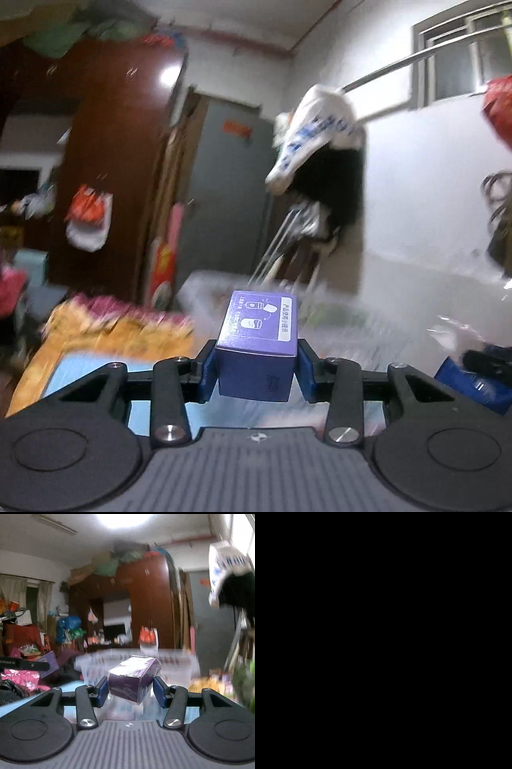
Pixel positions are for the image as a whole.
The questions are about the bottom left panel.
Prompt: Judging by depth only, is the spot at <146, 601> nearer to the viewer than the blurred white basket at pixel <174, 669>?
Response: no

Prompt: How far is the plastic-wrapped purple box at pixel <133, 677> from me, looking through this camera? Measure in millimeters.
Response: roughly 122 mm

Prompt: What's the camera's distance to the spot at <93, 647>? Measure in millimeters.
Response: roughly 3170 mm

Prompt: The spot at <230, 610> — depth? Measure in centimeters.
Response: roughly 201.6 cm

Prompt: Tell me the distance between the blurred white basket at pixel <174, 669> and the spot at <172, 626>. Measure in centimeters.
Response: roughly 215.5 cm

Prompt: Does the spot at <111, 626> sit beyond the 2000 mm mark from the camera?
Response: yes

